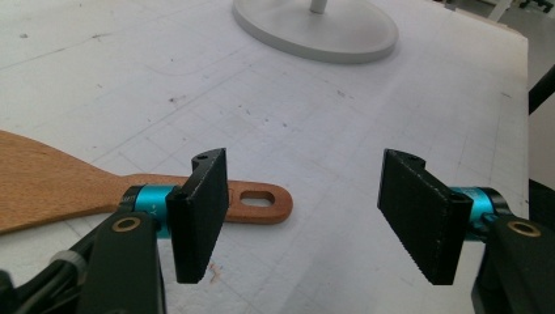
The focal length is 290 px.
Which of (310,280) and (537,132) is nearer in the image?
(310,280)

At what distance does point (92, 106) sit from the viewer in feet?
0.665

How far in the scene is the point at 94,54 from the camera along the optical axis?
24.4 cm

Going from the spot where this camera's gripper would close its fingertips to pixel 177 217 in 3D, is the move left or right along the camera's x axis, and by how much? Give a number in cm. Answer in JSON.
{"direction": "left", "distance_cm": 3.5}

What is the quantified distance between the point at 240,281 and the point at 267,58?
0.708 feet

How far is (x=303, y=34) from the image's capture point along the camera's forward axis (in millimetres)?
305

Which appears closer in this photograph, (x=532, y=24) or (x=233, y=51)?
(x=233, y=51)

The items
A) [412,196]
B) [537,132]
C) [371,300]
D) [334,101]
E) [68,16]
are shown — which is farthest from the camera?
[537,132]

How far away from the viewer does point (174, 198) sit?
0.073 meters

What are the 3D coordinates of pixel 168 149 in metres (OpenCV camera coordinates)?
(-0.072, -0.005, 0.188)

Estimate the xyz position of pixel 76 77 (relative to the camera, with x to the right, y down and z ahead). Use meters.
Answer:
(-0.158, -0.062, 0.221)

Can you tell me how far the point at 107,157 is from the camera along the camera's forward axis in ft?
0.578

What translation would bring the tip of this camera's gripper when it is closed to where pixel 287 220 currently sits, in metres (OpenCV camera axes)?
(-0.004, 0.030, 0.053)

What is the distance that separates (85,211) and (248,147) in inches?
4.00

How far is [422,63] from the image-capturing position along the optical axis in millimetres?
330

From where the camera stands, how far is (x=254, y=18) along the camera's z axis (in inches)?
12.26

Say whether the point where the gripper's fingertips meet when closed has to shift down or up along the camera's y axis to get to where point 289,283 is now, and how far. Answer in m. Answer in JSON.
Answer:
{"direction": "down", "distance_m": 0.056}

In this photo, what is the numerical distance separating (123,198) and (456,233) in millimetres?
89

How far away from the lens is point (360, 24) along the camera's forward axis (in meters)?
0.347

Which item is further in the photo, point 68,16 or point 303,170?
point 68,16

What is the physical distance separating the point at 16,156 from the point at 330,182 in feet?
0.611

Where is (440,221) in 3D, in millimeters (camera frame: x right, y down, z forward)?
(42, 17, 72)

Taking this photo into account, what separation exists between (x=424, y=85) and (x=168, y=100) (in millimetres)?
252

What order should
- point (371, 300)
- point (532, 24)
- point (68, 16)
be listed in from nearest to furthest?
point (371, 300) → point (68, 16) → point (532, 24)

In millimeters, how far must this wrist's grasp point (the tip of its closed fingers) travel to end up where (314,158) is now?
91

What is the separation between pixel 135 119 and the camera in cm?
20.1

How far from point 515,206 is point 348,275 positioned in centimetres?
14.6
